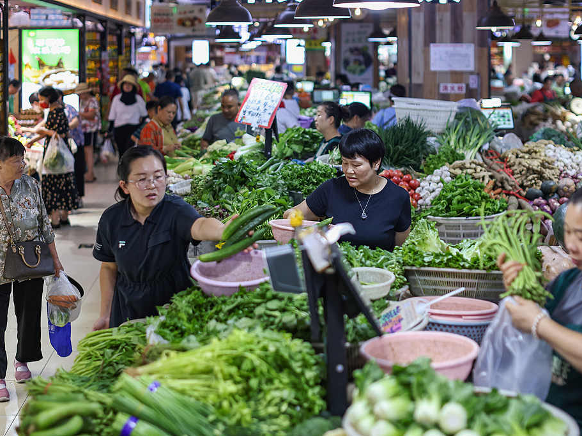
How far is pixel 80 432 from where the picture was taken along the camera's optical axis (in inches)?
69.2

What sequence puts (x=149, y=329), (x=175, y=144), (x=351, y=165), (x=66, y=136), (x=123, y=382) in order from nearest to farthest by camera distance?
(x=123, y=382) < (x=149, y=329) < (x=351, y=165) < (x=175, y=144) < (x=66, y=136)

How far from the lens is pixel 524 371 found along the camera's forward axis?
6.29 feet

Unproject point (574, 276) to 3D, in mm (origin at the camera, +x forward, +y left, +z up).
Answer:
(2175, -981, -203)

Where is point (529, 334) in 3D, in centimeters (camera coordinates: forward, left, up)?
(194, -74, -36)

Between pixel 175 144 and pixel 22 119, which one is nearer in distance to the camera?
pixel 175 144

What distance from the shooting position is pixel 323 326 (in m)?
2.09

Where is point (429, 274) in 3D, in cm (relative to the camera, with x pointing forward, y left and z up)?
(302, -67, -27)

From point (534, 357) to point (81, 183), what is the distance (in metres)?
9.22

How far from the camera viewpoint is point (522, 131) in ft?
33.8

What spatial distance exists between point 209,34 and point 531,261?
53.2 ft

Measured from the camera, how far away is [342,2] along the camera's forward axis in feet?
11.3

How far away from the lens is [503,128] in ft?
26.0

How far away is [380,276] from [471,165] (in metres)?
2.86

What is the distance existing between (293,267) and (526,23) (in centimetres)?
2063

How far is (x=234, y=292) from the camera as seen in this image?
2.50 m

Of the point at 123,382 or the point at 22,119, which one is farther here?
the point at 22,119

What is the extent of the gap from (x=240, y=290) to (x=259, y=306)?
0.54ft

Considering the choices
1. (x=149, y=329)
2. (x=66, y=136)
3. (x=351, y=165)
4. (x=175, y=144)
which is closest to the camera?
(x=149, y=329)

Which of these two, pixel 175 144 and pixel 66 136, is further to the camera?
pixel 66 136

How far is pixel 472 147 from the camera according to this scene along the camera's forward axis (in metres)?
5.69

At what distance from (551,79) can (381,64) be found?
55.6 ft

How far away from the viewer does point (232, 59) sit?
36260 mm
